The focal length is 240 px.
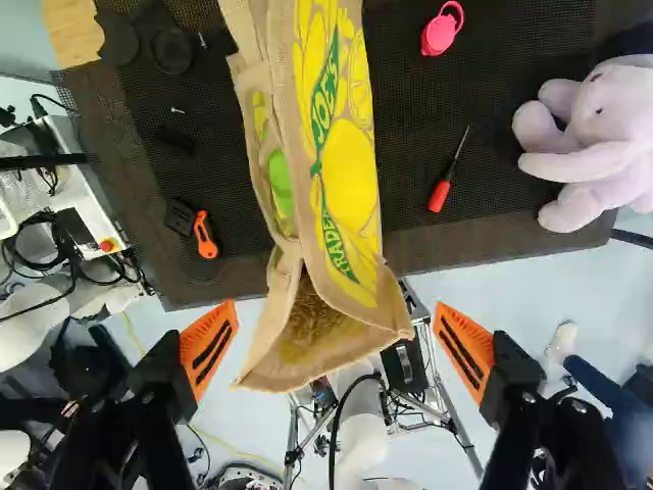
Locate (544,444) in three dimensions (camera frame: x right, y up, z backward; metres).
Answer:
(0.092, -0.084, -0.104)

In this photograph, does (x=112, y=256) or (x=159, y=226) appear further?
(x=112, y=256)

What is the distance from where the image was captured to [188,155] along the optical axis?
1.526ft

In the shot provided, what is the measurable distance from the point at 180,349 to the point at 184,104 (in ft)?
1.595

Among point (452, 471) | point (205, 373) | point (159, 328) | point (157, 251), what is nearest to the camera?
point (205, 373)

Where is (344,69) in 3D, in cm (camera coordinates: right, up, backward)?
(1.0, 24.3, -31.6)

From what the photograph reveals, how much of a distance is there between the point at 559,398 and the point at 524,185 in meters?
2.028

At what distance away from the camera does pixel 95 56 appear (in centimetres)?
39.2

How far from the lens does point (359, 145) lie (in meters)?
0.392

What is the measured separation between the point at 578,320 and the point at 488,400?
2.041 meters

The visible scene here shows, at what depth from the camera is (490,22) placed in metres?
0.403

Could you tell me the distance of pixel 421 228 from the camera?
1.805 ft

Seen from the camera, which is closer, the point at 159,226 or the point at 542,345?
the point at 159,226

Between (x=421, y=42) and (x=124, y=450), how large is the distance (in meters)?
0.593

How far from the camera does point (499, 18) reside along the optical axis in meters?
0.401

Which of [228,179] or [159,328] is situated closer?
[228,179]

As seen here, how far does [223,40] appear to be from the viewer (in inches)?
15.62

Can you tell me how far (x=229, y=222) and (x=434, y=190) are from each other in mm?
445

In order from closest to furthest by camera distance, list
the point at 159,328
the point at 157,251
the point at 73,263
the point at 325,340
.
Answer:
the point at 325,340, the point at 157,251, the point at 73,263, the point at 159,328

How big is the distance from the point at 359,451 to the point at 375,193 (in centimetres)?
57.6

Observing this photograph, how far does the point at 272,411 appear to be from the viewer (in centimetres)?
167.1

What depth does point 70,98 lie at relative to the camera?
0.419m

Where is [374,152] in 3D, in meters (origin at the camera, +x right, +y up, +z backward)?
(0.076, 0.202, -0.481)
